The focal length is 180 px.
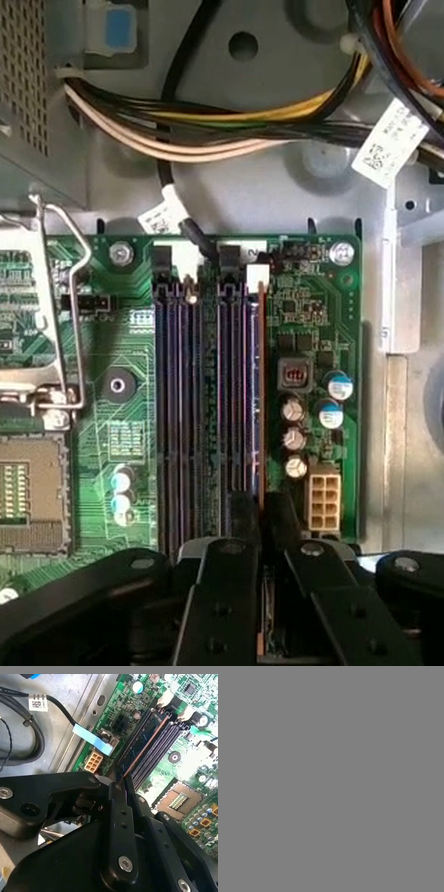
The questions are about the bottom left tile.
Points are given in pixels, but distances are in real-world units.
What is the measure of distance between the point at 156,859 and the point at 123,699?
124mm

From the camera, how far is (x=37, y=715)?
0.164 metres

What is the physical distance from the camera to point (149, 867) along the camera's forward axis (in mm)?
73

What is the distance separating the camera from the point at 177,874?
0.067 m

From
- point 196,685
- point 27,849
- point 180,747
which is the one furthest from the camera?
point 180,747

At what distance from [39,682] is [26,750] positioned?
66 mm

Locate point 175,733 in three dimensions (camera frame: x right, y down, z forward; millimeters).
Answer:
(59, -43, 156)

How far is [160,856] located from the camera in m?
0.073

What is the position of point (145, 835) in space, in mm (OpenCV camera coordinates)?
(18, 26, 89)

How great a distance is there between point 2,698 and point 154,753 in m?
0.133

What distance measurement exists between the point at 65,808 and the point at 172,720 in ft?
0.371

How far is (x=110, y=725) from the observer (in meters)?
0.156

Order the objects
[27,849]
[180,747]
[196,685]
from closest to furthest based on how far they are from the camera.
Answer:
[27,849] → [196,685] → [180,747]

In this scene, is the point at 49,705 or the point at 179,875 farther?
the point at 49,705

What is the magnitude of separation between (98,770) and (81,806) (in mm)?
69

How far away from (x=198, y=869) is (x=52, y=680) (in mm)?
172

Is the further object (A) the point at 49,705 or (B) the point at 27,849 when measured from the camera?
(A) the point at 49,705

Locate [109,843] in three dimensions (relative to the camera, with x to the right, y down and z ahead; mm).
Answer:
(0, 23, 69)

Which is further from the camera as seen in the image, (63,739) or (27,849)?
(63,739)

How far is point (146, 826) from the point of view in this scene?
0.306 feet

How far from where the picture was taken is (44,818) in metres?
0.070

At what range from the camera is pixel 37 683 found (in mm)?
152

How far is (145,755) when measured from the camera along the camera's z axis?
16.5 cm
